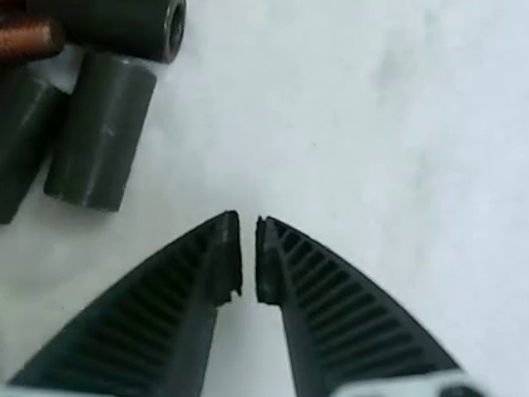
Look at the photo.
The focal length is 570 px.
How wide does the hand have to open to take the sleeves seen at x=102, y=130 (inches)?
=> About 0.7 in
Could you tell me how long the sleeves seen at x=102, y=130 is in the real world (inches)?
=> About 1.4 in
Say the depth of the sleeves seen at x=102, y=130. [inches]
=> About 5.0 in
